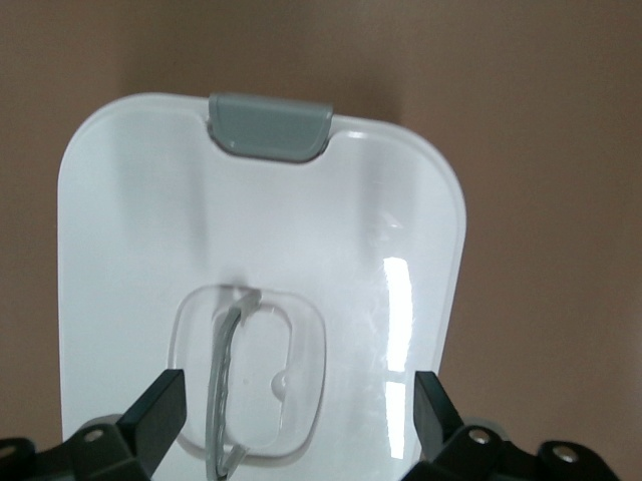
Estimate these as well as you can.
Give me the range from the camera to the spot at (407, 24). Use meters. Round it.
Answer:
0.34 meters
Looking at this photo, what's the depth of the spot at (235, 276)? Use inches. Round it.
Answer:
9 inches
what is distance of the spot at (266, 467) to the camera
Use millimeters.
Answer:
265 millimeters
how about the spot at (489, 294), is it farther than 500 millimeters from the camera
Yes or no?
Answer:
no
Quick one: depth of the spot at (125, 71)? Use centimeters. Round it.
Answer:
34 centimeters
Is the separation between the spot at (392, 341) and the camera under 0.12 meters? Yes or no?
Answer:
no
